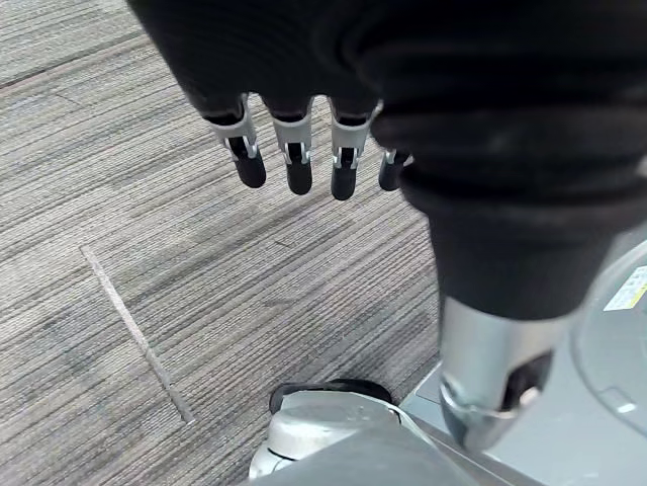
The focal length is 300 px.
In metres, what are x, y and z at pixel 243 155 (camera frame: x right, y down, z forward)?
(-0.044, -0.047, 0.152)

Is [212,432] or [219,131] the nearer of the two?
[219,131]

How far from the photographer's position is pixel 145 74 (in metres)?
0.547

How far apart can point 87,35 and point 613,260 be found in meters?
0.926

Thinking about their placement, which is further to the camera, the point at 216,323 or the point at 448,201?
the point at 216,323

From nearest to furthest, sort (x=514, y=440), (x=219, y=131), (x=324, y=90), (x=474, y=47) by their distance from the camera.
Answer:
(x=474, y=47) < (x=324, y=90) < (x=219, y=131) < (x=514, y=440)

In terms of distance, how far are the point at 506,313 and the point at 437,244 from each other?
20mm

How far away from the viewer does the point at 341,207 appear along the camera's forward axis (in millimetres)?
559

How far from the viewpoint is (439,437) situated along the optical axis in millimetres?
365

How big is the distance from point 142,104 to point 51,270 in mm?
306

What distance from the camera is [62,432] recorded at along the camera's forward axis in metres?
0.398

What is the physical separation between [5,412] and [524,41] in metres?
0.618

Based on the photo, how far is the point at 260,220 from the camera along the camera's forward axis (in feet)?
1.716

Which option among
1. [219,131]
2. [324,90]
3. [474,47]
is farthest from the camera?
[219,131]

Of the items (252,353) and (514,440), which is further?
(252,353)

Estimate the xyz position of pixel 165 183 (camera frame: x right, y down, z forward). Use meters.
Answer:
(-0.275, -0.111, 0.507)

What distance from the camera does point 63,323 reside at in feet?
1.408

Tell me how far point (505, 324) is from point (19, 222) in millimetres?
632

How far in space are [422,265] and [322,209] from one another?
210mm

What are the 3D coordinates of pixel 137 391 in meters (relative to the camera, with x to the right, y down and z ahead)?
(-0.270, 0.196, 0.427)

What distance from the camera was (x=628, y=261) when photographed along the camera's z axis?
400 mm

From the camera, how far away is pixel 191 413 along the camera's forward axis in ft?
1.424

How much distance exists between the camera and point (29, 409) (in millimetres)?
396
